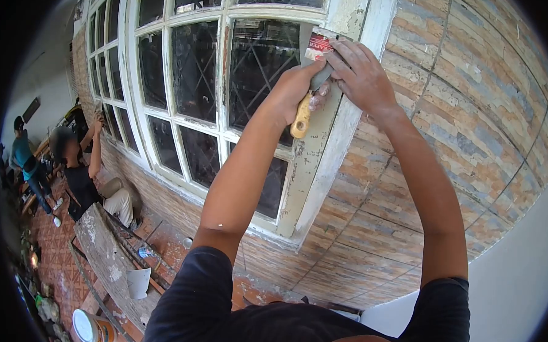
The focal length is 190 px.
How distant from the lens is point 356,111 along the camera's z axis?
369 millimetres

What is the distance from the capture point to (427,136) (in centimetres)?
30.1

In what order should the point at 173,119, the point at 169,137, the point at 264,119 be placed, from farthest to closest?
the point at 169,137
the point at 173,119
the point at 264,119

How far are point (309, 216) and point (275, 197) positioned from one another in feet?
0.516

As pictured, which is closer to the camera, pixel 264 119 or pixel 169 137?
pixel 264 119

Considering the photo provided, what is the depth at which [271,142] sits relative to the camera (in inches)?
11.80

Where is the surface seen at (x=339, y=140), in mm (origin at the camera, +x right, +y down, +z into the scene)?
(156, -75, 430)

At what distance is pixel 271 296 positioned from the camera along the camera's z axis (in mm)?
1254

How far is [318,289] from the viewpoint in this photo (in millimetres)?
1062

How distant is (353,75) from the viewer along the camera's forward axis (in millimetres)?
261

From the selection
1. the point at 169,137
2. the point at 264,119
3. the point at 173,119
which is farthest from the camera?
the point at 169,137

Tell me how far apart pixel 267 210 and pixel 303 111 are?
0.527m

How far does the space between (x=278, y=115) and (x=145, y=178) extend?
1.231 m

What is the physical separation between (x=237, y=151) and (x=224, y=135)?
11.98 inches

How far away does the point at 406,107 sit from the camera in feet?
0.966

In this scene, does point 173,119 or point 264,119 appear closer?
point 264,119

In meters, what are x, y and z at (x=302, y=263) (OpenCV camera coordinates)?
(0.138, 0.469, 0.866)

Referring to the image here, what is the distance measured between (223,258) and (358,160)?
359 mm

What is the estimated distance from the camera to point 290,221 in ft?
2.325

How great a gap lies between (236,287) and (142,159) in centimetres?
117.4

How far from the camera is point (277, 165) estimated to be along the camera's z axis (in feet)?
2.454

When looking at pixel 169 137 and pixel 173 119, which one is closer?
pixel 173 119

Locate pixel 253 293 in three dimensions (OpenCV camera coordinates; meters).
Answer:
(-0.180, 0.957, 1.244)
